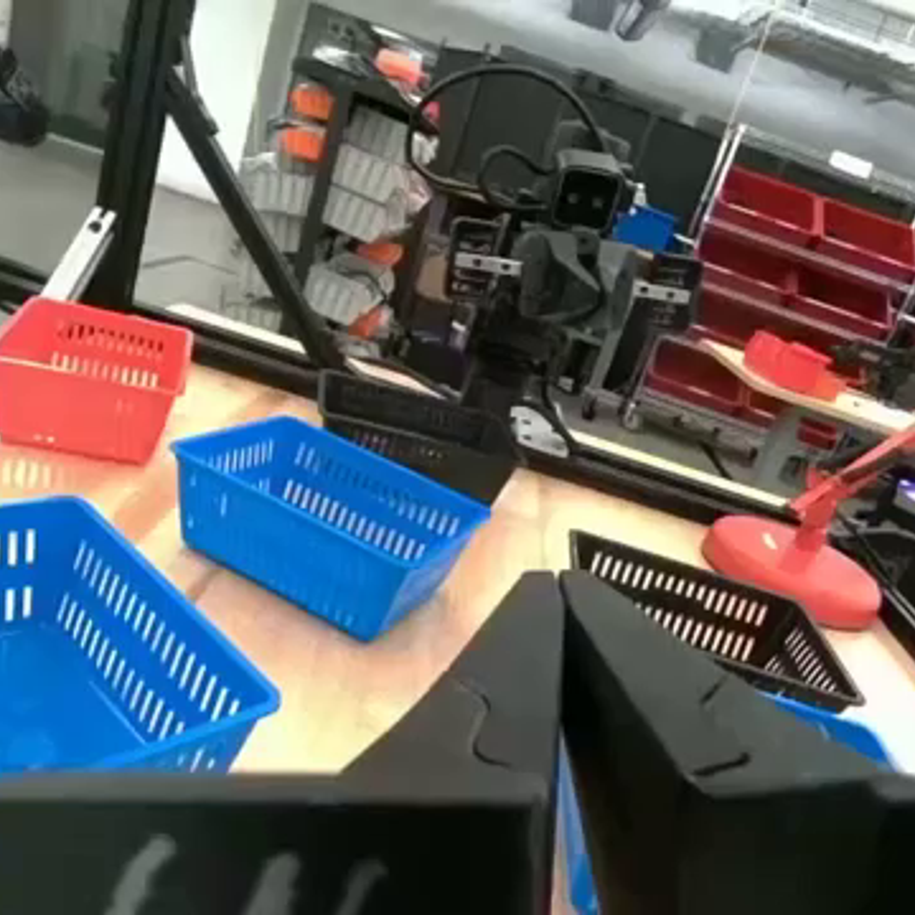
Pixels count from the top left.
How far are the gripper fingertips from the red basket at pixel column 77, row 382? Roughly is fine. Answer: approx 448 mm
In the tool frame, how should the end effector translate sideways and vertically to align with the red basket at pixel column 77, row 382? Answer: 245 mm to the left, then 70 mm down
